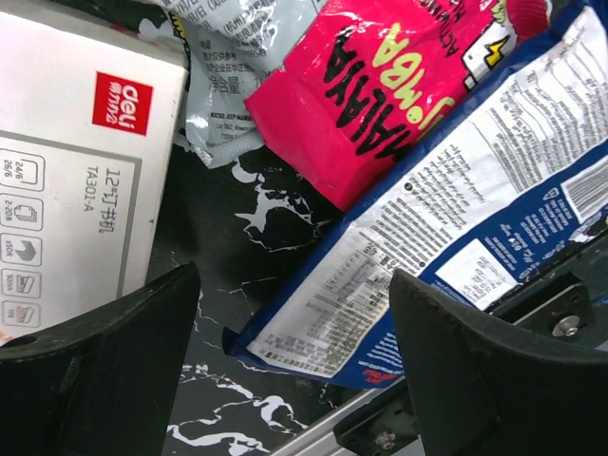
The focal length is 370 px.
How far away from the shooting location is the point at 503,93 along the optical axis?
12.2 cm

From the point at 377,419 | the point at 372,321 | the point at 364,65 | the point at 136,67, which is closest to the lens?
the point at 136,67

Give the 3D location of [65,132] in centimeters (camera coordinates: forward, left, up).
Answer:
(8.8, 5.5, 2.3)

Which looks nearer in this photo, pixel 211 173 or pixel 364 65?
pixel 364 65

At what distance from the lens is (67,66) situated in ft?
0.268

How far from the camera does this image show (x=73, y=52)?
0.264 feet

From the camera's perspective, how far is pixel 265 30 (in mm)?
93

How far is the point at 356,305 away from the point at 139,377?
0.096 metres

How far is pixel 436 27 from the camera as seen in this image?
110 millimetres

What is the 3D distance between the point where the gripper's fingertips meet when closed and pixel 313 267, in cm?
1.2

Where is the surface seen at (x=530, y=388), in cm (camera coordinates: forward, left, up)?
(5.9, -3.8, -2.5)

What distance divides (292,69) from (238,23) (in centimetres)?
1.8

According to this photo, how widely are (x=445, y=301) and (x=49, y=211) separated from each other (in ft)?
0.361

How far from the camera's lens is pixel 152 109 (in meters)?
0.091

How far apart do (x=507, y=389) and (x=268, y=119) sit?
0.086m

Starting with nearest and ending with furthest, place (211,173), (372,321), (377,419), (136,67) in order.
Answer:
(136,67), (211,173), (372,321), (377,419)

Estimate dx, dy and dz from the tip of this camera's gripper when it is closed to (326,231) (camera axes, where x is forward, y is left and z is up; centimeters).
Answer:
(1.8, -1.5, 1.9)

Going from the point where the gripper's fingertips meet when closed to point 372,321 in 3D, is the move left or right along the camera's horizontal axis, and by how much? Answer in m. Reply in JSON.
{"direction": "right", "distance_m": 0.037}

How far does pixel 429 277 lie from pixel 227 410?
0.468 ft

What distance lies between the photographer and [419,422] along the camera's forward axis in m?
0.114

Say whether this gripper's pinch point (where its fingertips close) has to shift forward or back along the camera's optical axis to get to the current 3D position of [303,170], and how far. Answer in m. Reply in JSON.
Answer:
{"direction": "back", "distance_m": 0.025}

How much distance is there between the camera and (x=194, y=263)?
152 mm

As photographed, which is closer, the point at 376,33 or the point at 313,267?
the point at 376,33

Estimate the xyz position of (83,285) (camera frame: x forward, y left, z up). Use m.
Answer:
(0.111, 0.064, -0.016)

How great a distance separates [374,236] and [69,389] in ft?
0.357

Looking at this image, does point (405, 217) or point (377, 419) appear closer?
point (405, 217)

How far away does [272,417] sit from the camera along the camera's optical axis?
23.8cm
